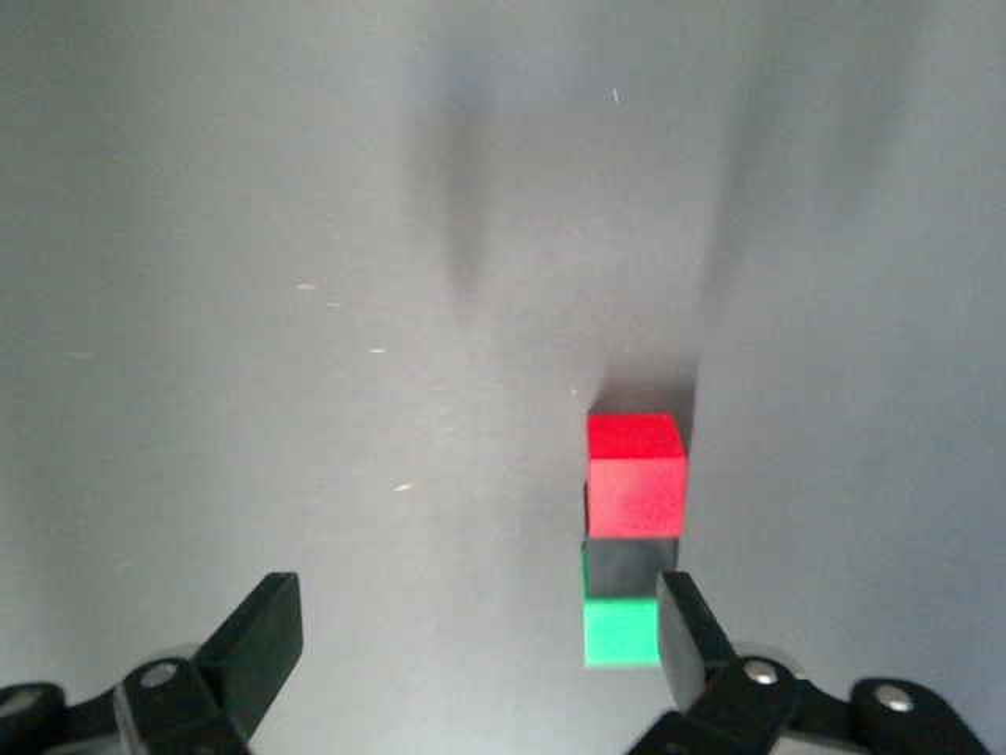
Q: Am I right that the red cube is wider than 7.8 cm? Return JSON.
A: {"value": false}
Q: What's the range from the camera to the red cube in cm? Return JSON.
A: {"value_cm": 22}
